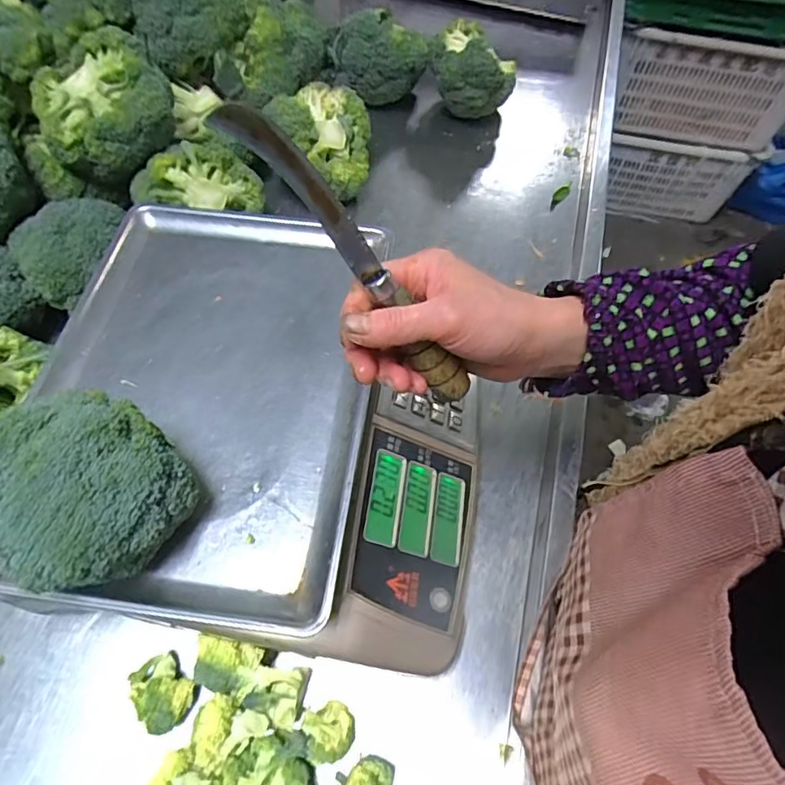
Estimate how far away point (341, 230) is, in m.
0.283
